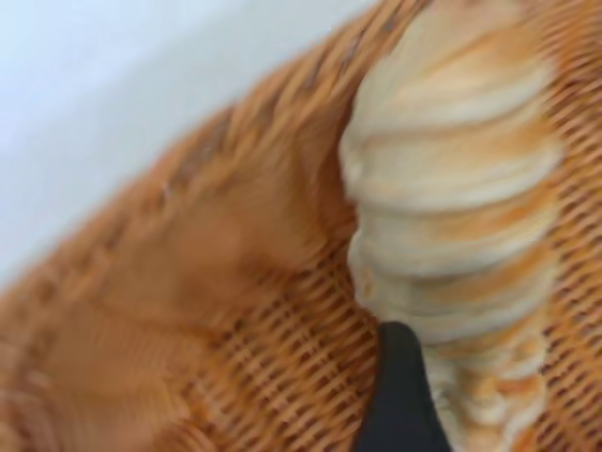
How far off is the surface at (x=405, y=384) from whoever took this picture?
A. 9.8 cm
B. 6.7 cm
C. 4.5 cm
A.
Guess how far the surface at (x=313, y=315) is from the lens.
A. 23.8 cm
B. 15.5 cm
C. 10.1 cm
A.
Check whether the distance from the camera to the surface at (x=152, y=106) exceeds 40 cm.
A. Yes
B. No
B.
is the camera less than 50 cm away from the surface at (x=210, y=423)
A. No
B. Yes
B.
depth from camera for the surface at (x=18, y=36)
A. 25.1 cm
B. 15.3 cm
A.
